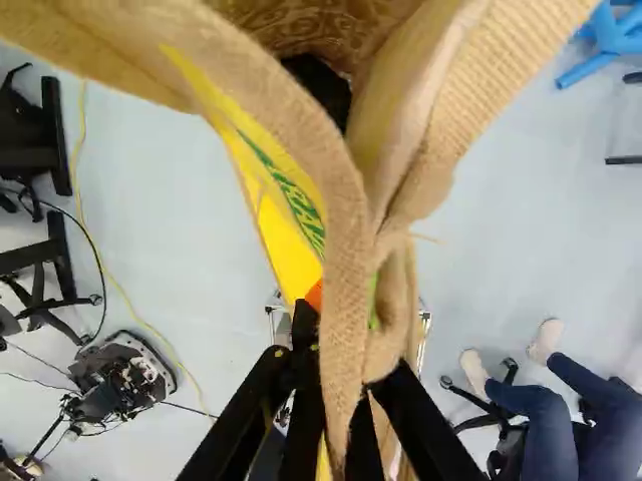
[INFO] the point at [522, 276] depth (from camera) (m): 1.3
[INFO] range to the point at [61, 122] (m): 1.2
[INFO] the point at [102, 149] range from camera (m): 1.2
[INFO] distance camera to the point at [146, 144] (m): 1.2
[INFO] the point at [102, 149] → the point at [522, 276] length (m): 2.4
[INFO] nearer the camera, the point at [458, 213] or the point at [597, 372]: point at [458, 213]
